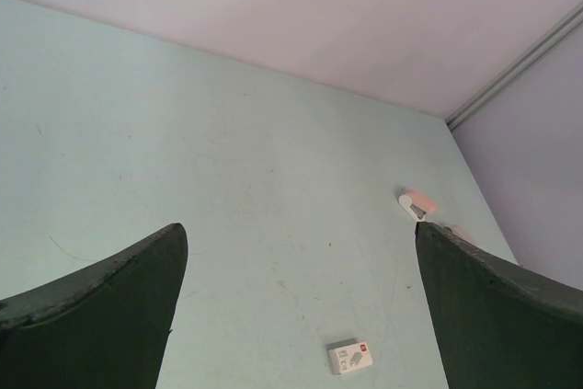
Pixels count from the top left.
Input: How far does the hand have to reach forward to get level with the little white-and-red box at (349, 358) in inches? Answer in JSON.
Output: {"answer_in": 2.7}
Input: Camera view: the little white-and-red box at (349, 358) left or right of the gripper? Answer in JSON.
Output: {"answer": "right"}
